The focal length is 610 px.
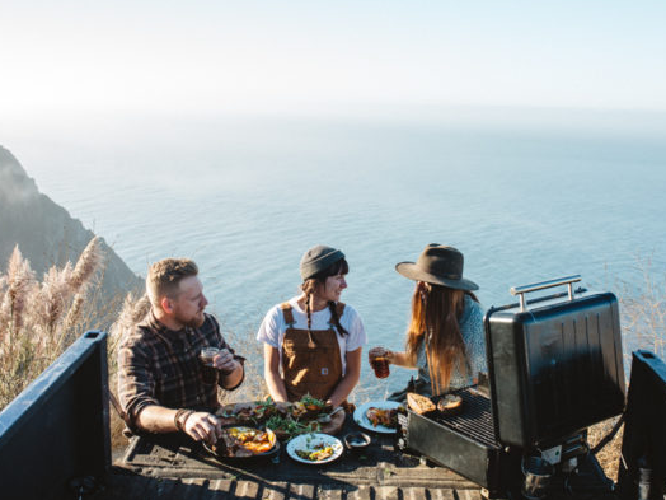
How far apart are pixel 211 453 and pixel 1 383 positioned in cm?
411

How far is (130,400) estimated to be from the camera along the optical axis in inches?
125

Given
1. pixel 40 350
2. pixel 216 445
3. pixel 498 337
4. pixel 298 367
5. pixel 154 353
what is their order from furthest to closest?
pixel 40 350
pixel 298 367
pixel 154 353
pixel 216 445
pixel 498 337

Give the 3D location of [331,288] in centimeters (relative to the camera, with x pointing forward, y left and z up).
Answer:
(417, 1, -26)

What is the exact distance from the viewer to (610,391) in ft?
8.30

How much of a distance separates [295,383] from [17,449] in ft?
7.79

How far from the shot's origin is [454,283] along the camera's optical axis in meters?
3.98

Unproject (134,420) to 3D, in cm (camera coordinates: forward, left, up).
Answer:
(312, 100, -86)

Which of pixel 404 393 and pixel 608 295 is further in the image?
pixel 404 393

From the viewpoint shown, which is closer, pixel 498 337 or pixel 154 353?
pixel 498 337

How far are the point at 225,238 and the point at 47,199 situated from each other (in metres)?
13.2

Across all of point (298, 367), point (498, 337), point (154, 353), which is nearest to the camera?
point (498, 337)

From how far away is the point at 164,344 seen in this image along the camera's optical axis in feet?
11.5

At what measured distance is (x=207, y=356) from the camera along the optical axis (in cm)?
312

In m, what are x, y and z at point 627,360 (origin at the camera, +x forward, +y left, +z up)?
(12.63, -6.14, -2.31)

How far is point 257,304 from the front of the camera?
30245 mm

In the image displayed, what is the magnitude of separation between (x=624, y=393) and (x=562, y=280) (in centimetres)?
63

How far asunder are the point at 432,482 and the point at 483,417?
356 mm

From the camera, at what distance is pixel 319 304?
427cm

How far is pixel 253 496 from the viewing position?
2544mm

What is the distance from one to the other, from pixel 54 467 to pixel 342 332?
2.21m

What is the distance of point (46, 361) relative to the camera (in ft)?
21.2

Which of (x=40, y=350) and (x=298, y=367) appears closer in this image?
(x=298, y=367)
